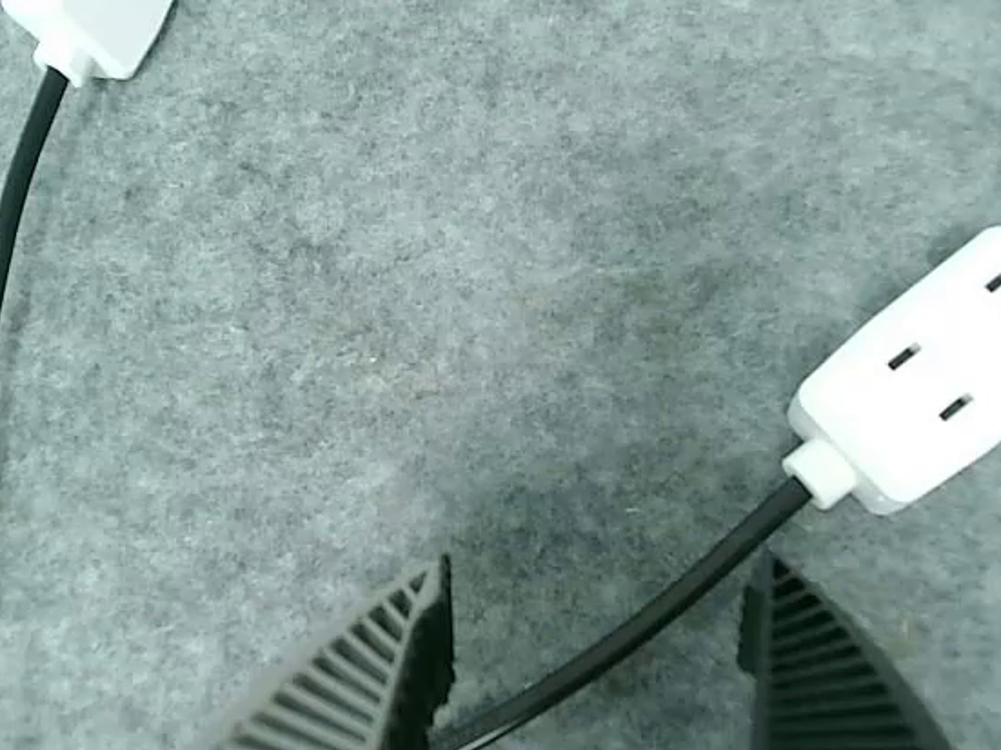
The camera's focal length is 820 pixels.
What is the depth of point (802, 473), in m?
0.150
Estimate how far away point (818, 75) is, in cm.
18.6
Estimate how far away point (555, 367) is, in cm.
17.7
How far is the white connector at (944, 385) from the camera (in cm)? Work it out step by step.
Real size ≈ 3.0 cm
Opposite edges: (885, 311), (993, 448)
Size in the image = √((993 - 885)² + (448 - 311)²) = 174 px
Depth = focal length × real size / size in the image = 820 × 3.0 / 174 = 14.1 cm
